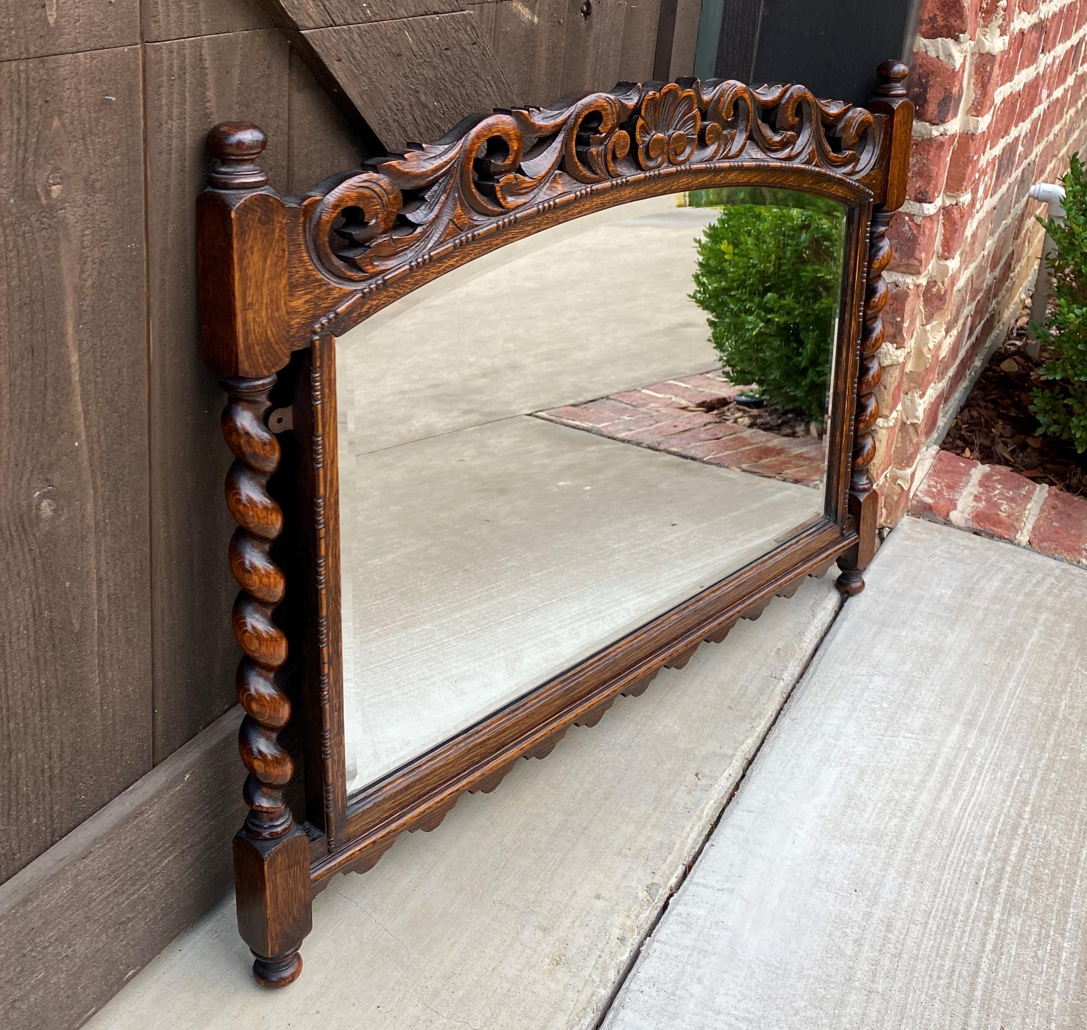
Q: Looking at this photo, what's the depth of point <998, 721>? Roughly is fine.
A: 7 ft
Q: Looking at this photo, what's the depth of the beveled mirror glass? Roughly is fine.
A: 6 ft
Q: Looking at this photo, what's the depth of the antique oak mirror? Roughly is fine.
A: 6 ft
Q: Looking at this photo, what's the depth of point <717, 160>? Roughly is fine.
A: 6 ft
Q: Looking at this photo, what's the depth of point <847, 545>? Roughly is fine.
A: 7 ft
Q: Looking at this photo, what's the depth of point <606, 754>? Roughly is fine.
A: 6 ft
